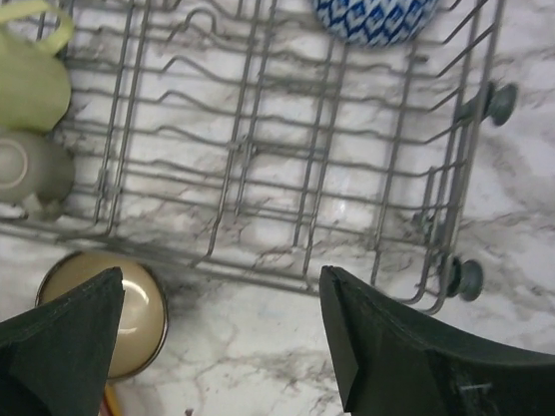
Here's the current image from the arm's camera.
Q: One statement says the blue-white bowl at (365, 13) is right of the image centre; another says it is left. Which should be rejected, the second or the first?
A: the second
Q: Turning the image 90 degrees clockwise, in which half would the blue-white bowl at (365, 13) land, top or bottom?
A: bottom
